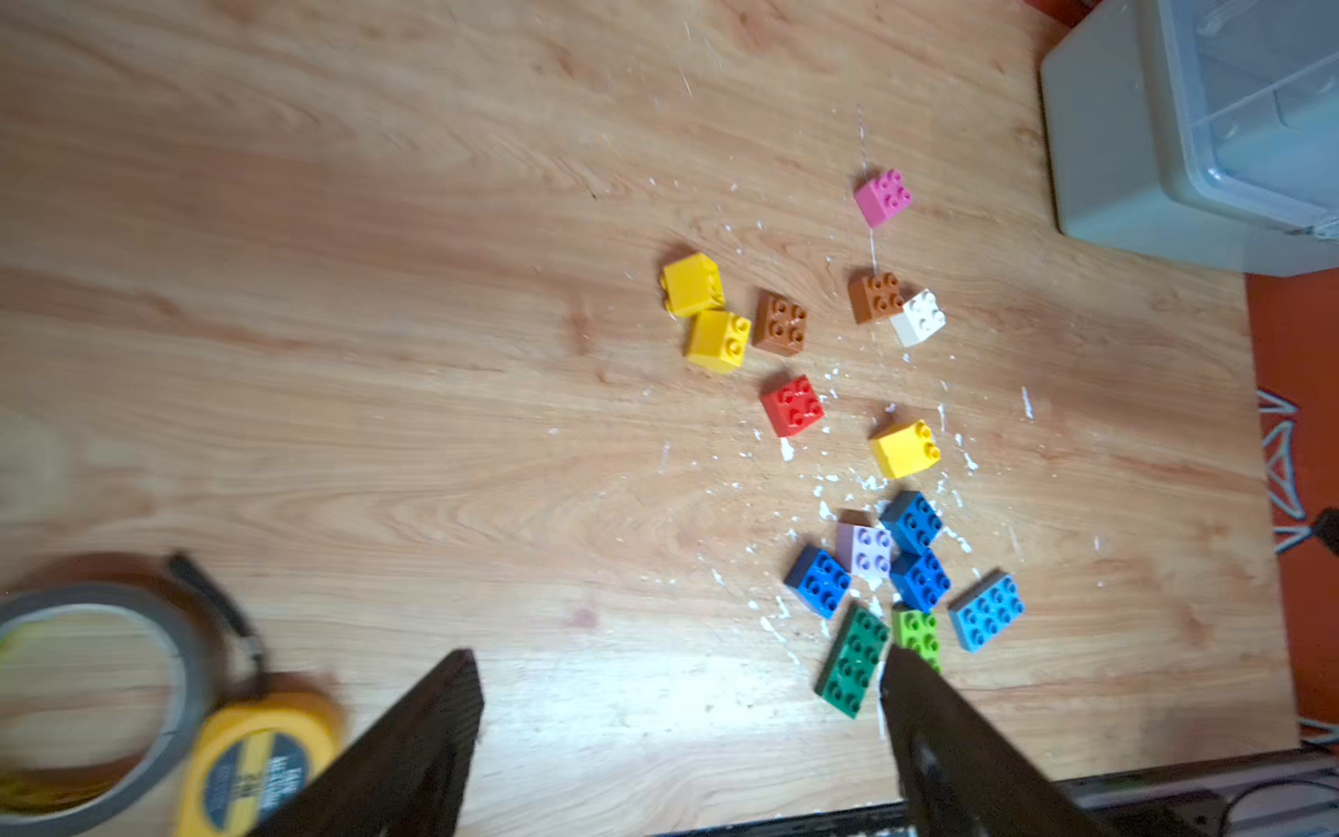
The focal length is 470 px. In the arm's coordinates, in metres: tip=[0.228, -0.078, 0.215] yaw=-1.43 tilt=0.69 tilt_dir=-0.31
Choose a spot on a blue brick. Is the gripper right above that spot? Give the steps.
Blue brick: at (983, 612)
Going straight down, the gripper lands at: (562, 542)
Offset right in the image ≈ 0.323 m
Offset up in the image ≈ -0.063 m
Image right, in the arm's axes = (cos(yaw), sin(yaw)) = (cos(-1.43), sin(-1.43)) = (0.140, -0.990)
Image up, in the arm's axes = (-sin(yaw), cos(yaw)) = (0.990, 0.140)
Move = offset right × image right + offset up × image up = 0.323 × (0.140, -0.990) + (-0.063) × (0.990, 0.140) = (-0.017, -0.329) m
New position = tip + move = (0.228, -0.078) + (-0.017, -0.329) = (0.211, -0.407) m
Distance to move = √((-0.017)² + (-0.329)²) = 0.329 m
Lined up (within 0.02 m)? 0.329 ≥ 0.02, so no
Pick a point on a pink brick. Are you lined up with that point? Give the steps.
Pink brick: at (881, 199)
Going straight down, the gripper lands at: (562, 542)
Offset right in the image ≈ 0.242 m
Offset up in the image ≈ 0.244 m
Image right, in the arm's axes = (cos(yaw), sin(yaw)) = (cos(-1.43), sin(-1.43)) = (0.140, -0.990)
Image up, in the arm's axes = (-sin(yaw), cos(yaw)) = (0.990, 0.140)
Move = offset right × image right + offset up × image up = 0.242 × (0.140, -0.990) + 0.244 × (0.990, 0.140) = (0.275, -0.205) m
New position = tip + move = (0.228, -0.078) + (0.275, -0.205) = (0.503, -0.283) m
Distance to move = √(0.275² + (-0.205)²) = 0.343 m
Lined up (within 0.02 m)? 0.343 ≥ 0.02, so no
